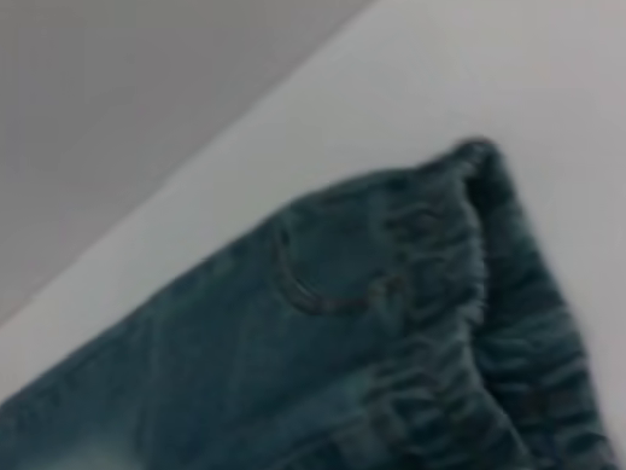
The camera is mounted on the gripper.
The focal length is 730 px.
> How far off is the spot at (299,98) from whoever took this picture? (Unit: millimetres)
472 millimetres
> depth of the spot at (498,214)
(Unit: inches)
12.4 inches
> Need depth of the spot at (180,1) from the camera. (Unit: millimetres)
433 millimetres
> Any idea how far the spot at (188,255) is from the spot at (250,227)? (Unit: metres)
0.060 metres
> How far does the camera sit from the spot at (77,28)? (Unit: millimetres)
433 millimetres
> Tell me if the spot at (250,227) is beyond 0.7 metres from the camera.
Nope
